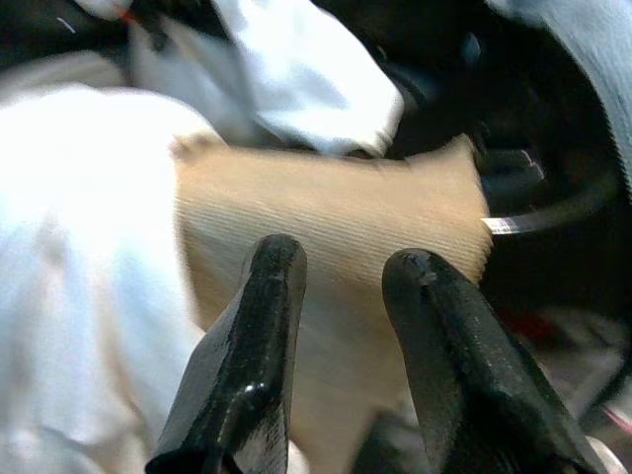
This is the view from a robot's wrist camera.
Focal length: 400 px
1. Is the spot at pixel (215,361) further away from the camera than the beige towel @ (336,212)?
No
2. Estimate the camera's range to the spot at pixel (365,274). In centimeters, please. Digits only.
12.1
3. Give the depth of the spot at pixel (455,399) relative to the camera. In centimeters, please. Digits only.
6.0
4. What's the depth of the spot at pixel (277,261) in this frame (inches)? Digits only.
3.3
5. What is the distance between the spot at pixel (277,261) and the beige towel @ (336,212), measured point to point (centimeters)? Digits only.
4.6
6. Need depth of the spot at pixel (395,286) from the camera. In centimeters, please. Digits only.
9.2
